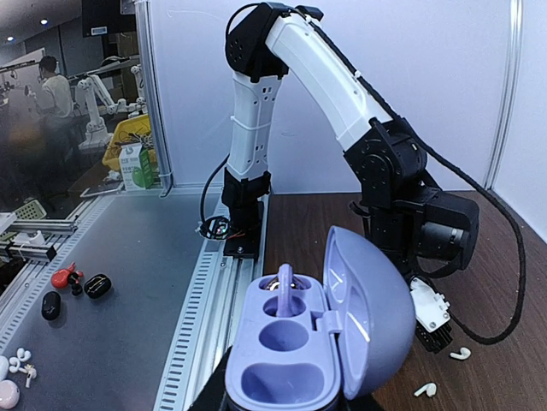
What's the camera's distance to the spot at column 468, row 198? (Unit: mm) 712 millimetres
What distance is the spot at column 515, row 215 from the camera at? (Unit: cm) 62.3 centimetres
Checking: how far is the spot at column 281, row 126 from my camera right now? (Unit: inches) 28.3 inches
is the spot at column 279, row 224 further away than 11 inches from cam yep
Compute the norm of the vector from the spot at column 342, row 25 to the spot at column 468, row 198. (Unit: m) 0.583 metres
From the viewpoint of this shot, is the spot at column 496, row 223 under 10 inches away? nope
